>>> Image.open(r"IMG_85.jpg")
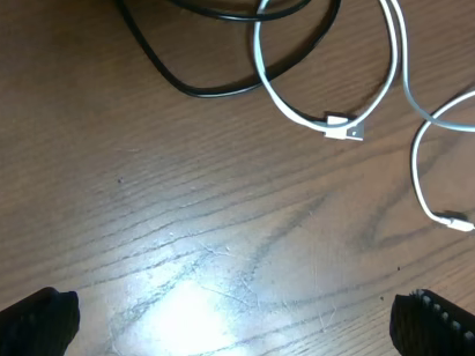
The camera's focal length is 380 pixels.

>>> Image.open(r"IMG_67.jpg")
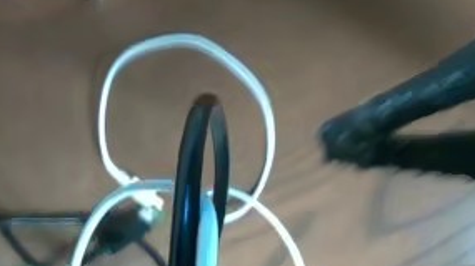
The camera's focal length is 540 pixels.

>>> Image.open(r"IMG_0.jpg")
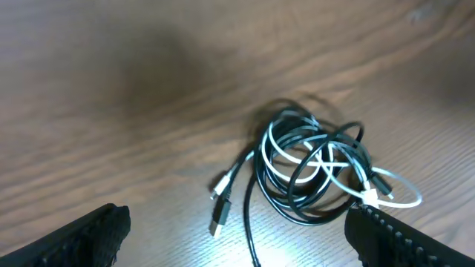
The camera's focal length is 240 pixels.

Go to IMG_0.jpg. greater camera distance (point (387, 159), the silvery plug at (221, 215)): Point (387, 159)
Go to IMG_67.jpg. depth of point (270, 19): 38.3 centimeters
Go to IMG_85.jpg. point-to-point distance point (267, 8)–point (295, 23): 2.0 centimeters
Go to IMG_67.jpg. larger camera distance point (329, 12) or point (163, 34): Point (329, 12)
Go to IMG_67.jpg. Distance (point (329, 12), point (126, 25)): 15.2 centimeters
